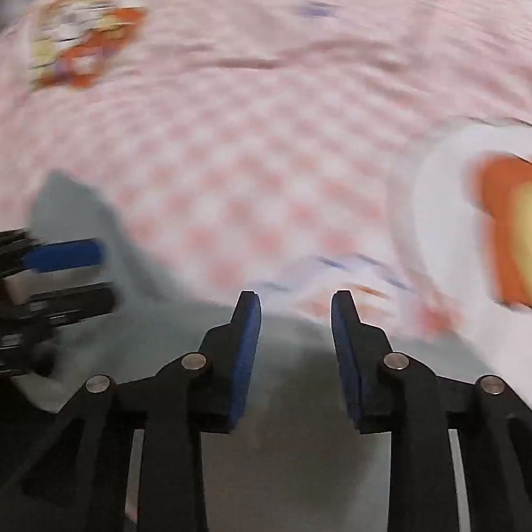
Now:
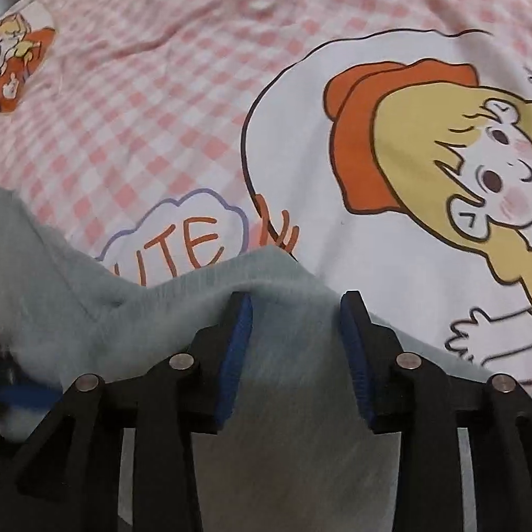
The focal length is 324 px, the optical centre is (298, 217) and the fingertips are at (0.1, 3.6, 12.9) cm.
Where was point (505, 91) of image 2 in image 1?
out of view
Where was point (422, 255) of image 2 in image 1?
out of view
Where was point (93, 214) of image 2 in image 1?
[219, 251]
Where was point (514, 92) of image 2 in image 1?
out of view
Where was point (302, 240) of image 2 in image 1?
[463, 325]
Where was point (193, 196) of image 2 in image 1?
[351, 261]
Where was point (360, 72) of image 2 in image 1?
[498, 164]
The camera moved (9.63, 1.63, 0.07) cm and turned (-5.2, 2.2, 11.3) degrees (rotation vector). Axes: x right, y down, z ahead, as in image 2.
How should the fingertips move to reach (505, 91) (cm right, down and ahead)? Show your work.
Match in image 1: out of view, so can't triangulate
Depth by eye ≈ 21.5 cm
Right of the camera ≈ 17.3 cm
Down from the camera ≈ -10.6 cm
From the fingertips = (right, down, depth) − fingertips = (17.3, -10.6, 21.5) − (0.1, 3.6, 12.9) = (17.2, -14.2, 8.6) cm
Between the fingers? no
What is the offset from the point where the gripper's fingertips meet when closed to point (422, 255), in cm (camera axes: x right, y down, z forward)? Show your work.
Match in image 1: out of view, so can't triangulate
Depth by eye ≈ 16.3 cm
Right of the camera ≈ 6.6 cm
Down from the camera ≈ 2.0 cm
From the fingertips = (right, down, depth) − fingertips = (6.6, 2.0, 16.3) − (0.1, 3.6, 12.9) = (6.5, -1.6, 3.4) cm
Between the fingers? no
